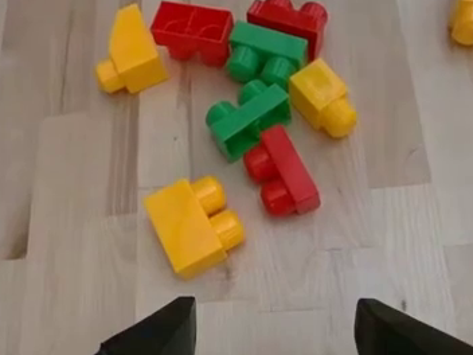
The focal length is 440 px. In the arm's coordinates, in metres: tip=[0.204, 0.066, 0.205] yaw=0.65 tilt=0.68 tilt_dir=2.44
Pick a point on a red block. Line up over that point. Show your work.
Red block: at (272, 160)
Where the gripper would land: (305, 351)
Offset right in the image ≈ -0.018 m
Offset up in the image ≈ 0.137 m
Image right, in the arm's axes = (cos(yaw), sin(yaw)) = (cos(0.65), sin(0.65)) = (0.796, 0.605)
Image up, in the arm's axes = (-sin(yaw), cos(yaw)) = (-0.605, 0.796)
Move = offset right * image right + offset up * image up = -0.018 * (0.796, 0.605) + 0.137 * (-0.605, 0.796) = (-0.097, 0.098) m
Target = tip + move = (0.204, 0.066) + (-0.097, 0.098) = (0.107, 0.164) m
Length of the move = sqrt((-0.097)^2 + 0.098^2) = 0.138 m
Lined up before the move (within 0.02 m)? 0.138 >= 0.02, so no
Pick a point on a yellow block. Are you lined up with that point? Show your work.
Yellow block: at (132, 71)
Where the gripper would land: (305, 351)
Offset right in the image ≈ -0.133 m
Offset up in the image ≈ 0.224 m
Image right, in the arm's axes = (cos(yaw), sin(yaw)) = (cos(0.65), sin(0.65)) = (0.796, 0.605)
Image up, in the arm's axes = (-sin(yaw), cos(yaw)) = (-0.605, 0.796)
Move = offset right * image right + offset up * image up = -0.133 * (0.796, 0.605) + 0.224 * (-0.605, 0.796) = (-0.241, 0.098) m
Target = tip + move = (0.204, 0.066) + (-0.241, 0.098) = (-0.037, 0.164) m
Length of the move = sqrt((-0.241)^2 + 0.098^2) = 0.260 m
Lined up (within 0.02 m)? 0.260 >= 0.02, so no
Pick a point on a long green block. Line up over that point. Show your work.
Long green block: at (269, 53)
Where the gripper would land: (305, 351)
Offset right in the image ≈ -0.019 m
Offset up in the image ≈ 0.230 m
Image right, in the arm's axes = (cos(yaw), sin(yaw)) = (cos(0.65), sin(0.65)) = (0.796, 0.605)
Image up, in the arm's axes = (-sin(yaw), cos(yaw)) = (-0.605, 0.796)
Move = offset right * image right + offset up * image up = -0.019 * (0.796, 0.605) + 0.230 * (-0.605, 0.796) = (-0.154, 0.172) m
Target = tip + move = (0.204, 0.066) + (-0.154, 0.172) = (0.050, 0.238) m
Length of the move = sqrt((-0.154)^2 + 0.172^2) = 0.231 m
Lined up before the move (within 0.02 m)? 0.231 >= 0.02, so no
